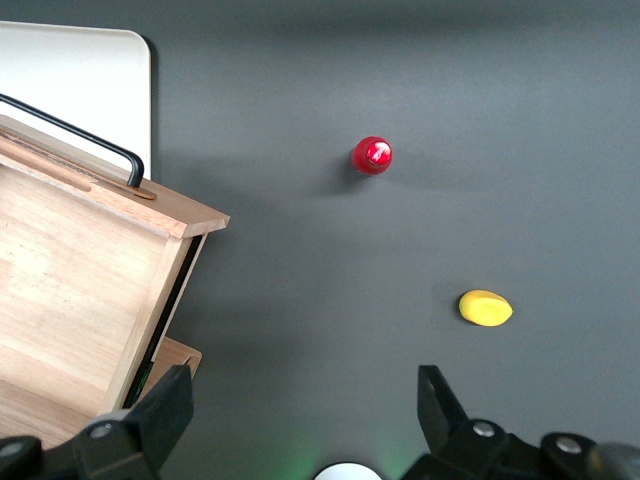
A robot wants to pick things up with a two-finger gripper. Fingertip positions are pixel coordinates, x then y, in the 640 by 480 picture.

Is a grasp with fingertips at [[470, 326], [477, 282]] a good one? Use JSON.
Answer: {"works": true}

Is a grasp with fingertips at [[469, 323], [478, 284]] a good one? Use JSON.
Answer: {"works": true}

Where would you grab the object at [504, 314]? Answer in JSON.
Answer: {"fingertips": [[481, 328], [483, 281]]}

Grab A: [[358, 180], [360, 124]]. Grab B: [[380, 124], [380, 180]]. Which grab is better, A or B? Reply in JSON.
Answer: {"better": "B", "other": "slips"}

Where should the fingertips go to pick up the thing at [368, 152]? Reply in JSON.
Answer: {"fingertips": [[364, 133], [384, 177]]}

